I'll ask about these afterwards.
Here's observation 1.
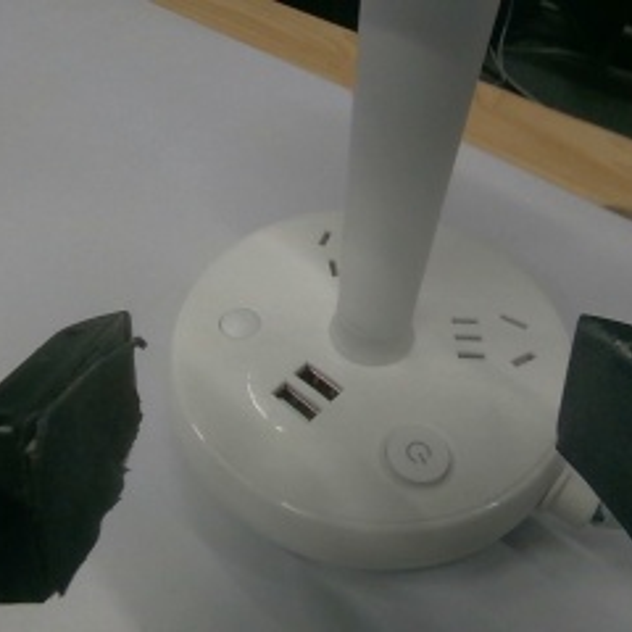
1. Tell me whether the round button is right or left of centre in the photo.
right
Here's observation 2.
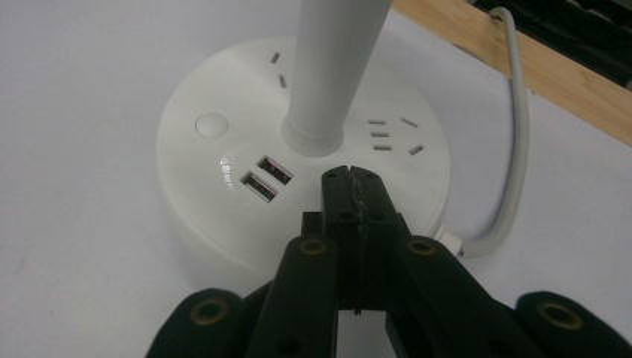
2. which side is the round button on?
left
